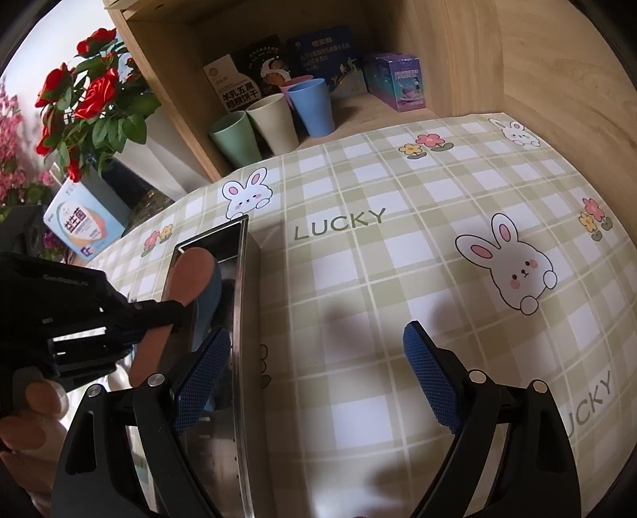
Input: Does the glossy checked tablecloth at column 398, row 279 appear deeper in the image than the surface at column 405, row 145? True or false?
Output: False
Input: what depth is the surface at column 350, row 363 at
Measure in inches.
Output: 6.1 inches
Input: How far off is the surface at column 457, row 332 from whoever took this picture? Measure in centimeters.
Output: 14.3 centimeters
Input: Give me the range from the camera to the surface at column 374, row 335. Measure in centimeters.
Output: 16.2 centimeters
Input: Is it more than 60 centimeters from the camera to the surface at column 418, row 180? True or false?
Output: False
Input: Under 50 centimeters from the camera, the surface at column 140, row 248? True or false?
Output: True
